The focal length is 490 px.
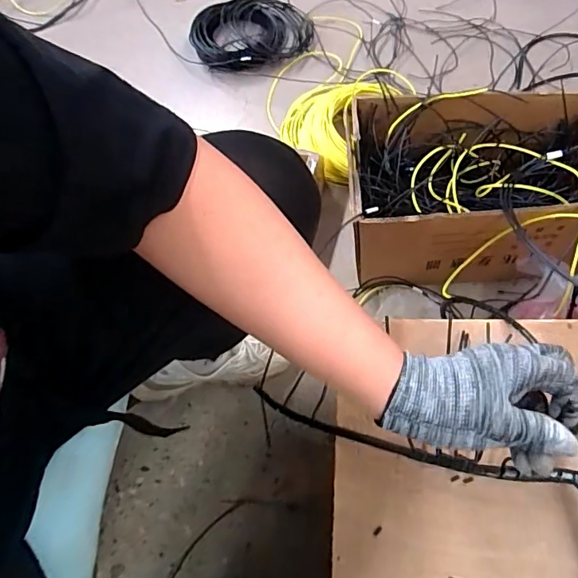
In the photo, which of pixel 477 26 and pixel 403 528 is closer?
pixel 403 528

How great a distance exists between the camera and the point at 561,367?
31.0cm

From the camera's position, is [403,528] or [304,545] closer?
[403,528]

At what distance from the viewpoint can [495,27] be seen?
3.175 ft

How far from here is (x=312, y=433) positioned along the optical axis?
76.6 cm

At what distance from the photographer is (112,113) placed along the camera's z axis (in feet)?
0.881

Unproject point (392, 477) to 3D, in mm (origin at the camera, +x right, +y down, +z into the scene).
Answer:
(98, 165, 455)

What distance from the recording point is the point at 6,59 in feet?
0.732

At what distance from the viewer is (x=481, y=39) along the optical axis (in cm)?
98.7

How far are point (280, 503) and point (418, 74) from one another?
0.834 metres

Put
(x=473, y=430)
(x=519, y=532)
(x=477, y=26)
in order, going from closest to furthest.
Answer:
(x=473, y=430), (x=519, y=532), (x=477, y=26)

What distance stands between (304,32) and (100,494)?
936 mm

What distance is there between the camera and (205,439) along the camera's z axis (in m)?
0.783

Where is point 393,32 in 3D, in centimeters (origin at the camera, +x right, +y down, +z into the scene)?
(23.9, -58.4, 100.5)

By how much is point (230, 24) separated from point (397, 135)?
588 millimetres

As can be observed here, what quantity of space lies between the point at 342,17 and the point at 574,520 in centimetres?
105.1

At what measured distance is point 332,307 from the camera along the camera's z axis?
1.033ft

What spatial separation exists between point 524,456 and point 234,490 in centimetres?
51.3

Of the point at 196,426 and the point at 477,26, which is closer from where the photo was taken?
the point at 196,426

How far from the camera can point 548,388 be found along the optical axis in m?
0.308

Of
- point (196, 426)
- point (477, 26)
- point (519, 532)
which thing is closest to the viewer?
point (519, 532)

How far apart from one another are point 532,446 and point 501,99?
1.742ft

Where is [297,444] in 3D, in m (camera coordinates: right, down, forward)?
(0.023, 0.222, 0.766)
